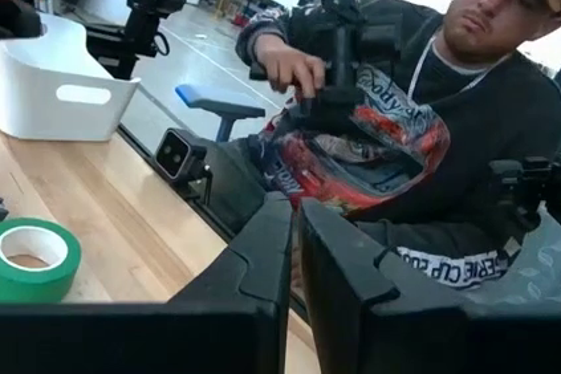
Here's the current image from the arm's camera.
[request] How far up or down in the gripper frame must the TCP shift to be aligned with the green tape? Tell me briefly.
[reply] Moving 109 millimetres down aligns it.
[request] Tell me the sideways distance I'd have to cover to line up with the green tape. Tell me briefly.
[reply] About 158 millimetres left, I think.
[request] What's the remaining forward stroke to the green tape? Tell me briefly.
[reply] Looks like 110 millimetres.
